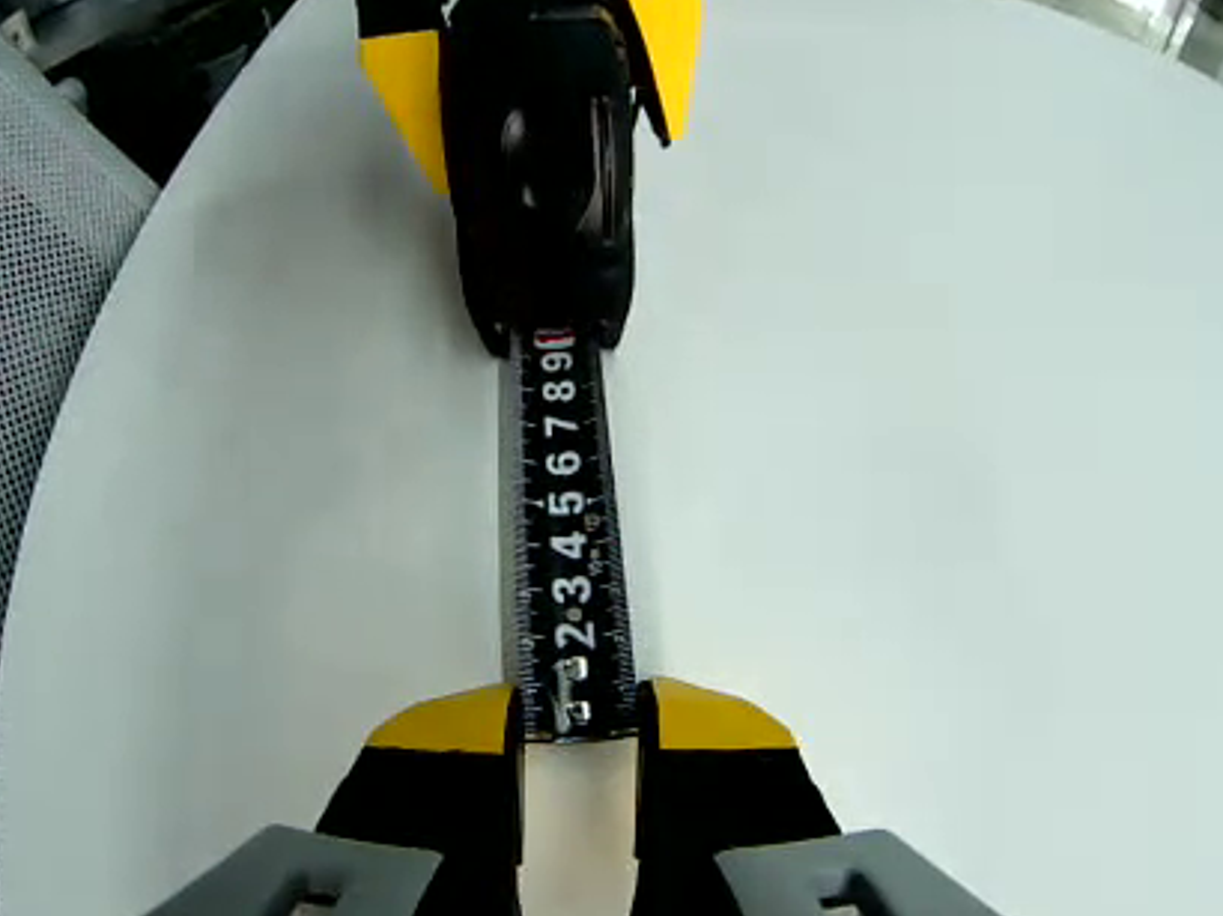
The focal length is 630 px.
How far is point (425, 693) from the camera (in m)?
0.12
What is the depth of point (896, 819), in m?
0.10
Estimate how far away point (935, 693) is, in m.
0.12
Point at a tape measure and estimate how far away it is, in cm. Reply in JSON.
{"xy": [571, 645], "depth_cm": 11.8}
